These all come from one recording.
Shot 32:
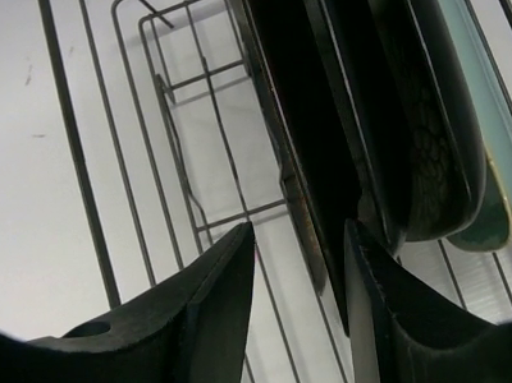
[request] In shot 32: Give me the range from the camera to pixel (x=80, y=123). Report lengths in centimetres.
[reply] ~42.5cm
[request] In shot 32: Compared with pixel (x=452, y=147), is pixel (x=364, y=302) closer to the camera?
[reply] yep
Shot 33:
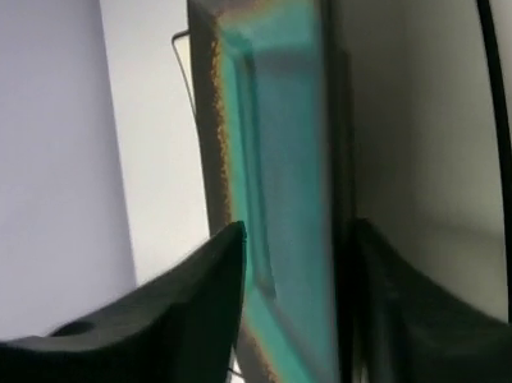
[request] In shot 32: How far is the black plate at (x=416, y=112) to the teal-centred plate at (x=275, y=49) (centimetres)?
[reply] ~5.1cm
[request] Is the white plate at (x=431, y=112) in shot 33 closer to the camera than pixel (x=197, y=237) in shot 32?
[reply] yep
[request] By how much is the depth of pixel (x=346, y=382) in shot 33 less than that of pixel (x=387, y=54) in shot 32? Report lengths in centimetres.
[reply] 3.7cm
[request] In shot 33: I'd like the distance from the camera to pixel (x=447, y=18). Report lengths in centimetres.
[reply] ~15.6cm
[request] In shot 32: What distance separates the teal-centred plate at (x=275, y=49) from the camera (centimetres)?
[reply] ~15.5cm
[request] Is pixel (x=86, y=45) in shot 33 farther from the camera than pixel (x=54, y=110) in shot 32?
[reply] yep
